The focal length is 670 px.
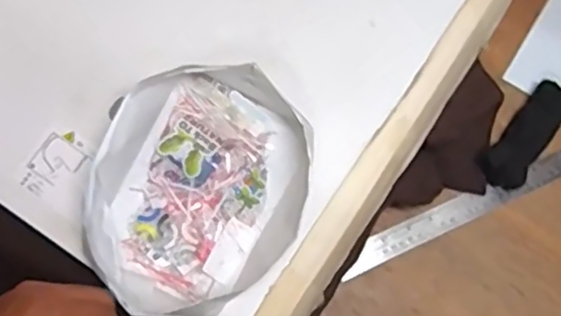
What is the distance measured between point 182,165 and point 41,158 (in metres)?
0.121

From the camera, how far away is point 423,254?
708mm

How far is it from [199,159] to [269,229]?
8.0 centimetres

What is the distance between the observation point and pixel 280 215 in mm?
544

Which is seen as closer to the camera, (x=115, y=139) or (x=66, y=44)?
(x=115, y=139)

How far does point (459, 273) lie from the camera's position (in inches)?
27.79

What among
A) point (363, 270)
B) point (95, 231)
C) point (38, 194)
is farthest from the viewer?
point (363, 270)

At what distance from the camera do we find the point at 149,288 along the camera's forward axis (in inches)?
20.38

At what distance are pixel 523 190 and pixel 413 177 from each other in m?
0.133

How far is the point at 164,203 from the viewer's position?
0.536 metres

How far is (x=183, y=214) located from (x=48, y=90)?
0.556ft

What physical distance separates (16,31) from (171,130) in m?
0.178

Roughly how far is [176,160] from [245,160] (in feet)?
0.185

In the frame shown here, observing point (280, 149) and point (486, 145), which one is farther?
point (486, 145)

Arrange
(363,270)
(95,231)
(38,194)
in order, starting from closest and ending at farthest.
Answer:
(95,231) → (38,194) → (363,270)

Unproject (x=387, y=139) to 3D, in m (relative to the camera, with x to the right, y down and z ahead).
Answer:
(0.090, -0.016, 0.565)

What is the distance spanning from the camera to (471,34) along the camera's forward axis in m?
0.591

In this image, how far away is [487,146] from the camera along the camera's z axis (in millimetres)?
740

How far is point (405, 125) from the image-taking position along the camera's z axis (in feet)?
1.869

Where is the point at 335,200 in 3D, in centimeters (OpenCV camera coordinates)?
(4.5, 3.5, 55.2)

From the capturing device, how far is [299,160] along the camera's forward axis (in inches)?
21.72

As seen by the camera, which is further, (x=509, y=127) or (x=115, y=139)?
(x=509, y=127)

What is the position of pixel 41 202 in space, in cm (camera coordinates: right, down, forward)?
(-19.6, 3.7, 54.1)
